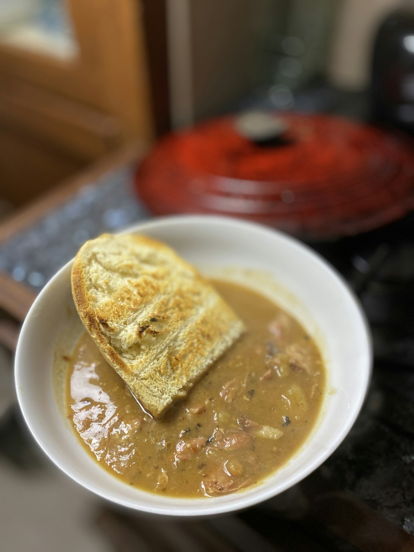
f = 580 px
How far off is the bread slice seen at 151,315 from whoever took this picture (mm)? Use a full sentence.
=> The bread slice seen at 151,315 appears at a camera distance of 327 millimetres.
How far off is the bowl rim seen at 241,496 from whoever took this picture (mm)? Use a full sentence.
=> The bowl rim seen at 241,496 appears at a camera distance of 283 millimetres.
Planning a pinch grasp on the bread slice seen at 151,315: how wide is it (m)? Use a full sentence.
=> To fit around the bread slice seen at 151,315, the fingers should spread 0.071 metres.
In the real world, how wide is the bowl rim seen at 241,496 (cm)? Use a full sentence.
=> The real-world width of the bowl rim seen at 241,496 is close to 18.3 centimetres.
